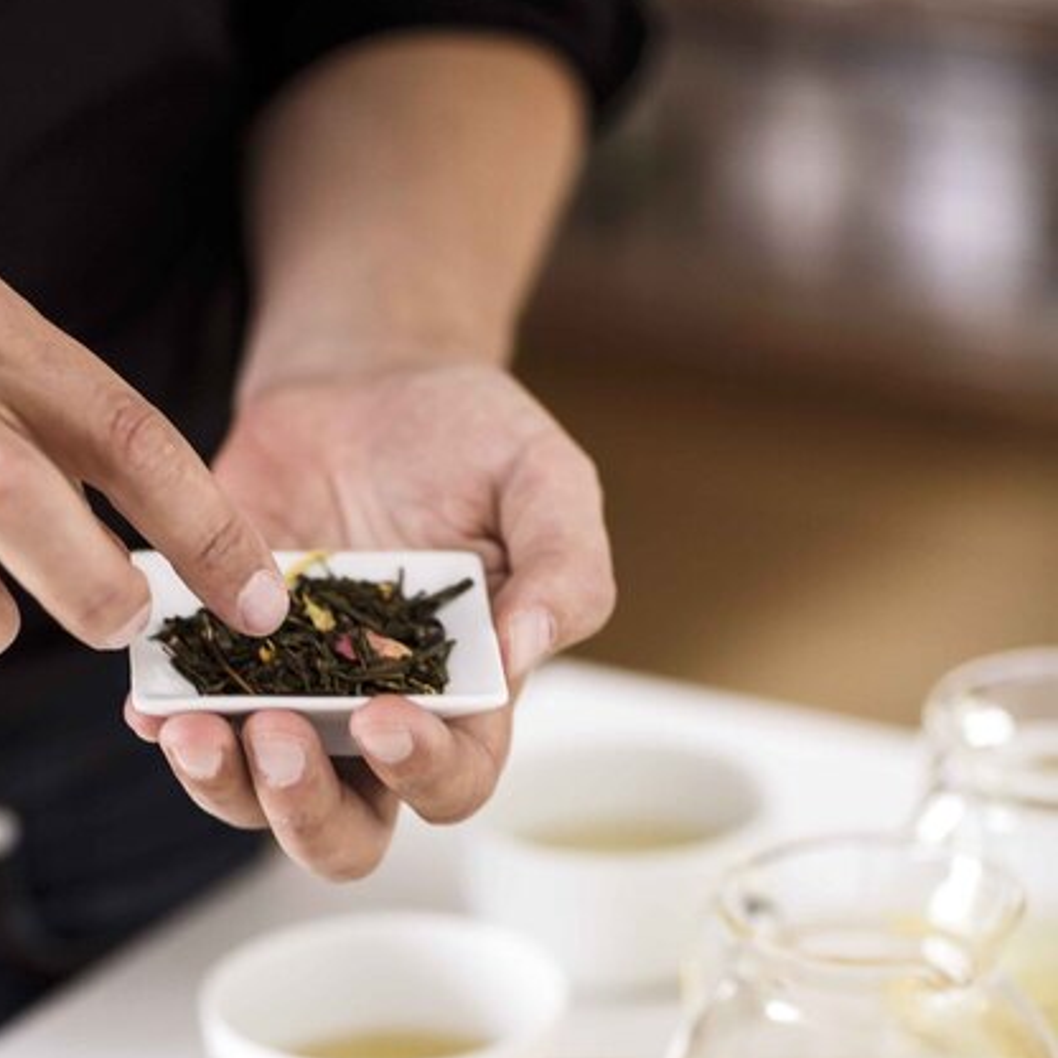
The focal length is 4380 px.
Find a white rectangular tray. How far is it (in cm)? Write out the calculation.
Pixel: (334, 710)
Endpoints: (130, 657), (494, 629)
Span in pixels = √((494 - 130)² + (657 - 629)²) = 365 px
Actual span ≈ 8.8 cm
Distance = focal length × actual span / span in pixels = 4380 × 8.8 / 365 = 105.6 cm
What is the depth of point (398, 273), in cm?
125.9
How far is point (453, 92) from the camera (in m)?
1.33
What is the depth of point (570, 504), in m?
1.10
